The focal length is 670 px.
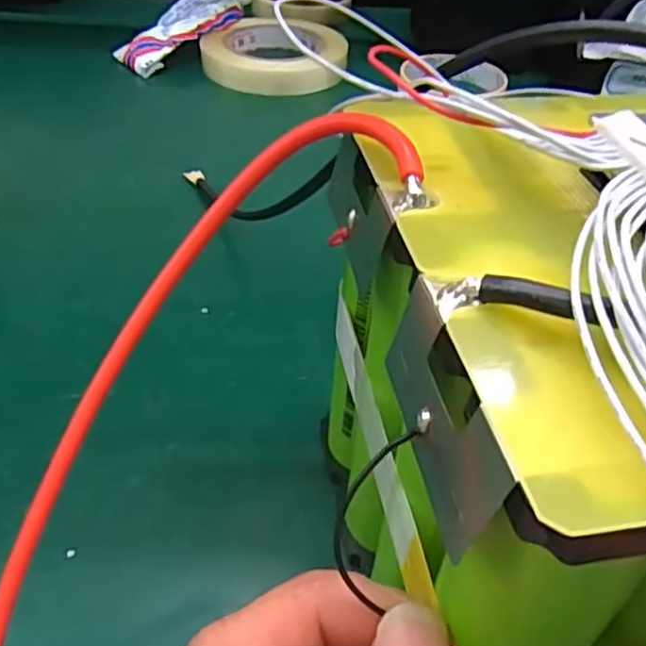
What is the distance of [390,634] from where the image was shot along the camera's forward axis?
13.5 centimetres

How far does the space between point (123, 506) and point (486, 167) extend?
0.182 m

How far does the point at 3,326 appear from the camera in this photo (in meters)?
0.324

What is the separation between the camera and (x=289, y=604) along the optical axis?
0.137 metres

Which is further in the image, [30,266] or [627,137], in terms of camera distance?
[30,266]

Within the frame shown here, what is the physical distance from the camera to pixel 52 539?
0.236 metres

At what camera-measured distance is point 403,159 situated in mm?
157

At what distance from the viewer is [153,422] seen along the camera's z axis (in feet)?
0.928

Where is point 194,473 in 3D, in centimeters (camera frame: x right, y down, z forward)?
(-5.2, 6.1, 27.1)

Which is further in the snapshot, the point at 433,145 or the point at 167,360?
the point at 167,360

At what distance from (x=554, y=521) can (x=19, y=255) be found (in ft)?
1.132

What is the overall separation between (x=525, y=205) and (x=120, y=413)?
0.196 metres

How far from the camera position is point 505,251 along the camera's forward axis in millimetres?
140

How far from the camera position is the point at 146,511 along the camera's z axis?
0.840ft

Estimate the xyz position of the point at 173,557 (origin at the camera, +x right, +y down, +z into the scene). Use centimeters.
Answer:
(-5.6, 8.8, 25.0)

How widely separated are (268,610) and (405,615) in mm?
28

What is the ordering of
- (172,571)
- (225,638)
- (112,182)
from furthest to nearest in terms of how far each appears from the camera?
(112,182) → (172,571) → (225,638)

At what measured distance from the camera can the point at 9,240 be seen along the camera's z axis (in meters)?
0.376

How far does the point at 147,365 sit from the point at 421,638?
20.3 cm

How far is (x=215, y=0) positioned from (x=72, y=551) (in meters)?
0.479

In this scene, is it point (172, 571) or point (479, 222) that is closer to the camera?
point (479, 222)

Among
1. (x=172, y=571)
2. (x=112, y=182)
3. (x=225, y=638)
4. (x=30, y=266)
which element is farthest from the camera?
(x=112, y=182)

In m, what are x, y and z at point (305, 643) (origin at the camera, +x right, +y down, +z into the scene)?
(-0.004, 0.064, 0.134)
